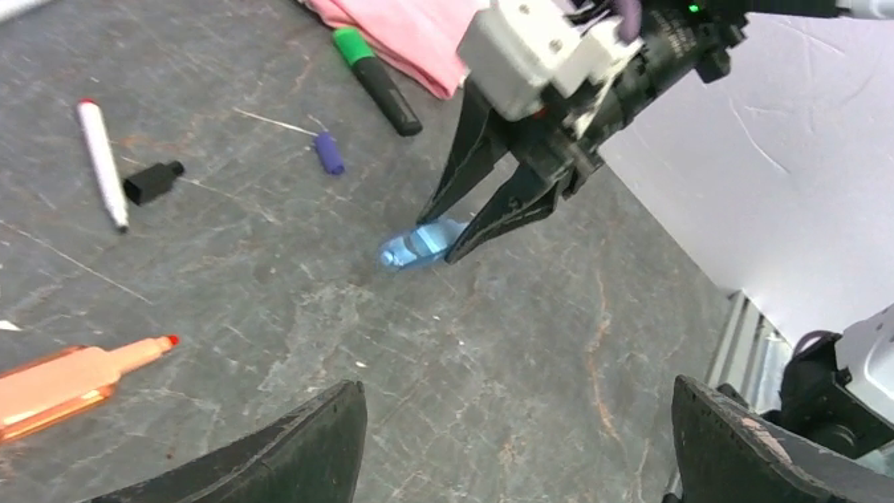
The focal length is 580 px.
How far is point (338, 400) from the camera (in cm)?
12.6
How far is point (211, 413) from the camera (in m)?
0.273
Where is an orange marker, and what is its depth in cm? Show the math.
Location: (21, 401)
Edge pixels: (49, 355), (72, 415)
Apparent size = √((72 - 49)² + (415 - 355)²) = 64 px
True size ≈ 2.6 cm
Depth = focal length × true size / apparent size = 580 × 2.6 / 64 = 23.6 cm
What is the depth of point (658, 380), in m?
0.522
